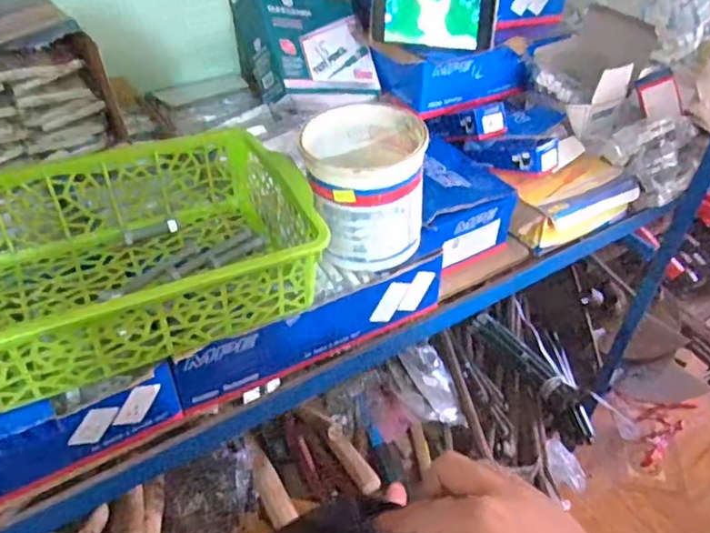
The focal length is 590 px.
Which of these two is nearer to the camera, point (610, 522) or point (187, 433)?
point (187, 433)

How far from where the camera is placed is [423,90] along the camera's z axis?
81.6cm

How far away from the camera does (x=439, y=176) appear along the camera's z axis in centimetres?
70.6

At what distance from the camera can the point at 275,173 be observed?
22.12 inches

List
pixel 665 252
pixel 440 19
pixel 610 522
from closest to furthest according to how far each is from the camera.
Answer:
pixel 440 19, pixel 665 252, pixel 610 522

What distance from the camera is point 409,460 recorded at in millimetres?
1121

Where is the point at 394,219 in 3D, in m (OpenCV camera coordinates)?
(0.038, -0.044, 0.554)

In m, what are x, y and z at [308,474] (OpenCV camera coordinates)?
(-0.078, 0.360, 1.030)

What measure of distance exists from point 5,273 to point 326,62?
1.567 feet

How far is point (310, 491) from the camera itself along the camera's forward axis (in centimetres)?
102.2

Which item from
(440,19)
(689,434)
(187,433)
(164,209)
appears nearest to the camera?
(187,433)

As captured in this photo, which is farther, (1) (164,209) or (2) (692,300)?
(2) (692,300)

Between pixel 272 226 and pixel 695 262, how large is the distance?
125.6 centimetres

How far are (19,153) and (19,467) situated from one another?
0.35 meters

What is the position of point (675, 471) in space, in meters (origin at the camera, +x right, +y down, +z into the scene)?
(0.750, 0.480, 1.318)

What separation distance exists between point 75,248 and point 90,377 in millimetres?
181

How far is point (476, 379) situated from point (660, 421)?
56.7 cm

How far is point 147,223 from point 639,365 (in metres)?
1.10

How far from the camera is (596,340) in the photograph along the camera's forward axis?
1.29 metres

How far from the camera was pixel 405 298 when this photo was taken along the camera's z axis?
629mm

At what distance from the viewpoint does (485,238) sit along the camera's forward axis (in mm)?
709

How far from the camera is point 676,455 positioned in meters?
1.34
